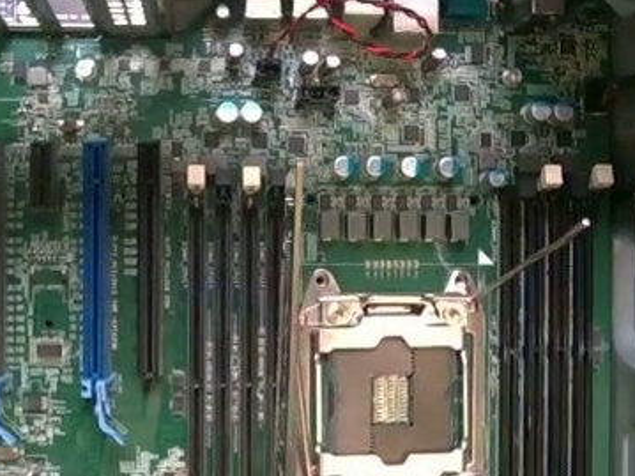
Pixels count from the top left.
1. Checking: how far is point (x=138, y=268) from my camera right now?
Roughly 263 mm from the viewpoint.
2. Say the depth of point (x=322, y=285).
Close to 281 mm.
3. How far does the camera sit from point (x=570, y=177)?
Roughly 287 mm from the viewpoint.
